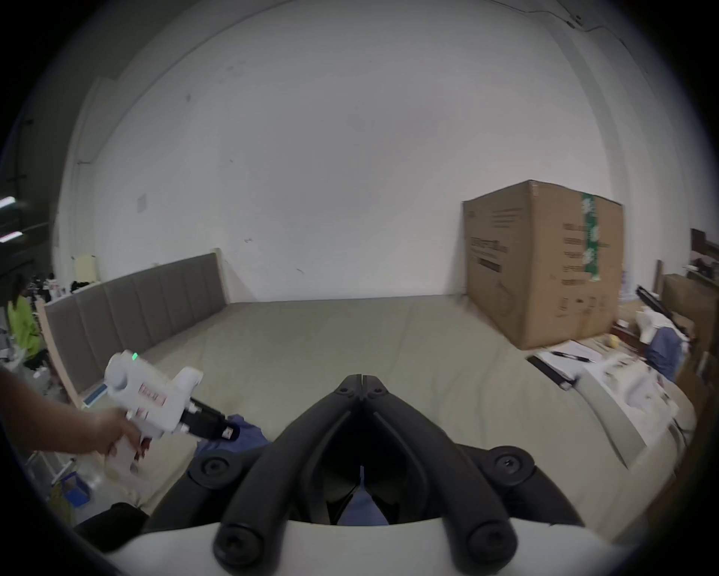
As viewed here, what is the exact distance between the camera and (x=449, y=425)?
328 millimetres

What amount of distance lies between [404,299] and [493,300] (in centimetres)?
45.6

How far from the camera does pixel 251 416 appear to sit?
1.229ft

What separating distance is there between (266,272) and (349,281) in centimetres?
52.5

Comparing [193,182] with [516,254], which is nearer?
[516,254]

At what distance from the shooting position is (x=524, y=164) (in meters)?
0.86

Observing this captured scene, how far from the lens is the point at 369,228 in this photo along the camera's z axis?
3.576 ft

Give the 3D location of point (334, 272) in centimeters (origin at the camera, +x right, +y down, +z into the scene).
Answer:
(-13.4, -8.7, 117.4)

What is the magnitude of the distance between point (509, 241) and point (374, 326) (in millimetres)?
569

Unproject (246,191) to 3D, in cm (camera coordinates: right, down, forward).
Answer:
(-69.0, -59.5, 110.4)

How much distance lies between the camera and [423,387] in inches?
17.50

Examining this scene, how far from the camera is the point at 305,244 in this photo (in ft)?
3.78

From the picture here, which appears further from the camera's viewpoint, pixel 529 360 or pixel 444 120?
pixel 444 120

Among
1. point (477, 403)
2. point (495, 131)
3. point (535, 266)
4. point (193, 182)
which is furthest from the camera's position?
point (193, 182)

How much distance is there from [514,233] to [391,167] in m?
0.71

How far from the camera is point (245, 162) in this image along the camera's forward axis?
105.3 cm

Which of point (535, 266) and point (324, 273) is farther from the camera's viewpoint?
point (324, 273)

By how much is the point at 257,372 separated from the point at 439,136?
1.33m

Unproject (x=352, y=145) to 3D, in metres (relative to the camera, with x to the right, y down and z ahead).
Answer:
(-0.033, -0.764, 0.975)

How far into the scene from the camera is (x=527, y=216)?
17.83 inches

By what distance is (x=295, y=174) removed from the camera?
1052 millimetres

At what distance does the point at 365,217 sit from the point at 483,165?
0.73 m

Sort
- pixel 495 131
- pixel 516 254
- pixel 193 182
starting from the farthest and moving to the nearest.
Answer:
pixel 193 182
pixel 495 131
pixel 516 254
